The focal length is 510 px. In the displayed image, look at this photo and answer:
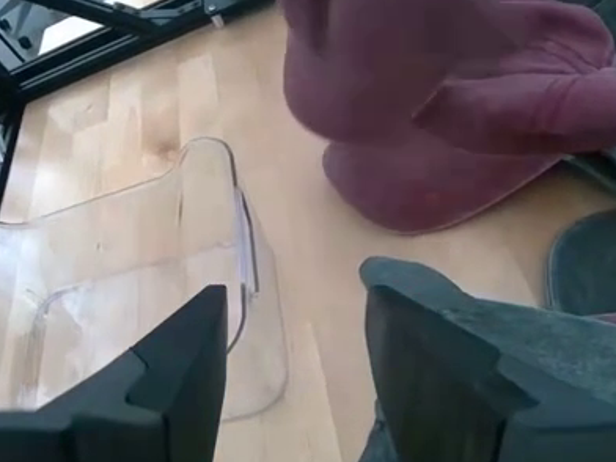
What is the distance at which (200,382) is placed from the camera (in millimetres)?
77

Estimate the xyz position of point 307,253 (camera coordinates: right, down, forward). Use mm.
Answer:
(-2, 18, 400)

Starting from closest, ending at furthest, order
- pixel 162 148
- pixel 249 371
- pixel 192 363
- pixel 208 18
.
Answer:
pixel 192 363
pixel 249 371
pixel 162 148
pixel 208 18

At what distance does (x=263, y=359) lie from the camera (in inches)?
14.10

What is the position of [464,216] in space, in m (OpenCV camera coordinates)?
(0.108, -0.010, 0.373)

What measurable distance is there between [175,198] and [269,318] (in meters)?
0.17

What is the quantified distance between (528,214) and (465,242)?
45 millimetres

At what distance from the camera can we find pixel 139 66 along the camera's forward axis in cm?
62.5

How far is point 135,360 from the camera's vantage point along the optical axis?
0.07 m

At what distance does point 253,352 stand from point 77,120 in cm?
40.7

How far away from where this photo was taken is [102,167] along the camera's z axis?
533 millimetres

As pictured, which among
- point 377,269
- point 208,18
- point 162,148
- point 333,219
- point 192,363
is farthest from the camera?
point 208,18

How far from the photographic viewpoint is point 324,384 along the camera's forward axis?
337 millimetres

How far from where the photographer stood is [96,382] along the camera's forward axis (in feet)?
0.20

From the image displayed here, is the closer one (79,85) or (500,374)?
(500,374)

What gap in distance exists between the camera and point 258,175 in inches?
18.15

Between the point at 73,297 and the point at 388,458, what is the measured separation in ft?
1.02

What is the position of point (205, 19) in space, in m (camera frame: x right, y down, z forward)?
(-0.129, -0.263, 0.623)

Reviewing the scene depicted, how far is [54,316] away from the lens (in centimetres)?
43.4

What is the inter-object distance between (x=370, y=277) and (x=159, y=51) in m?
0.48

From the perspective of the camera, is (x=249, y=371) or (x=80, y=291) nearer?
(x=249, y=371)

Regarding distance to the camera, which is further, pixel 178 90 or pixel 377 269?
pixel 178 90

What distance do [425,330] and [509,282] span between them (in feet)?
0.92
